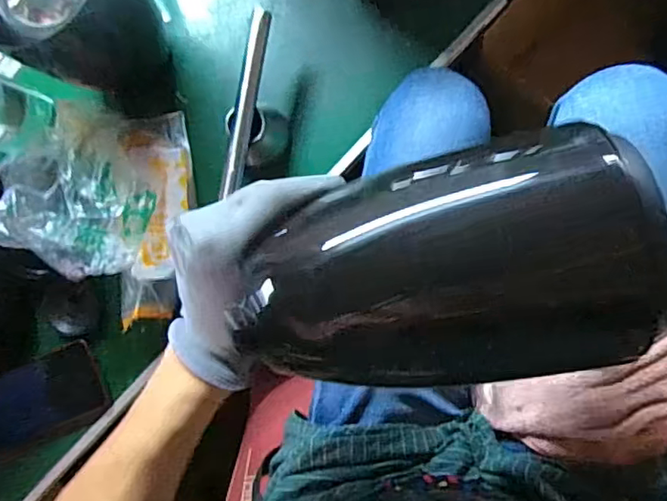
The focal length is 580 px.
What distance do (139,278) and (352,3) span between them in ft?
1.109

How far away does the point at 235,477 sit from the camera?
26.08 inches

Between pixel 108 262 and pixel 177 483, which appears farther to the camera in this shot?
pixel 108 262

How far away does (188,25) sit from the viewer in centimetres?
67.0

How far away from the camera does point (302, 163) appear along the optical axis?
58.5 centimetres

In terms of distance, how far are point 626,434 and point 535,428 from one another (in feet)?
0.235

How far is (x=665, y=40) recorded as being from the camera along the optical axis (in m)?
0.890

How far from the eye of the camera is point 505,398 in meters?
0.508

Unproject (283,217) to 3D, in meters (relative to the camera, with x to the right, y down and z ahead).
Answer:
(-0.027, -0.018, 0.315)

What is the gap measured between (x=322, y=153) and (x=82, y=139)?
22.4 centimetres

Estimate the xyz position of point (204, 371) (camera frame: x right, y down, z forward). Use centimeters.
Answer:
(-7.6, 7.2, 34.1)

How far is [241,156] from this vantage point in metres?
0.530

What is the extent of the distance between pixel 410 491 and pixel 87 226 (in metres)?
0.335

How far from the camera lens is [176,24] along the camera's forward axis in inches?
25.63

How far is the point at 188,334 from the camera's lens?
1.138ft

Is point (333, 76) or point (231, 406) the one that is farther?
point (231, 406)

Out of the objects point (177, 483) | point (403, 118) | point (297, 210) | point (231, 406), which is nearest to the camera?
point (297, 210)

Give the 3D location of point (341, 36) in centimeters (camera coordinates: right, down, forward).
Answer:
(0.8, -21.3, 58.0)

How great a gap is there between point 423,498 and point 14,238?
39.9 centimetres

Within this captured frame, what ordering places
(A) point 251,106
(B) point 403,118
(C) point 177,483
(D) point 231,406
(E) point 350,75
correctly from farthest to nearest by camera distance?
(D) point 231,406
(E) point 350,75
(A) point 251,106
(B) point 403,118
(C) point 177,483

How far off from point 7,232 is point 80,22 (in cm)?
18.3

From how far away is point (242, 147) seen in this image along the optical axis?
0.529 m

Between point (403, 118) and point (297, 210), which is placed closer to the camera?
point (297, 210)
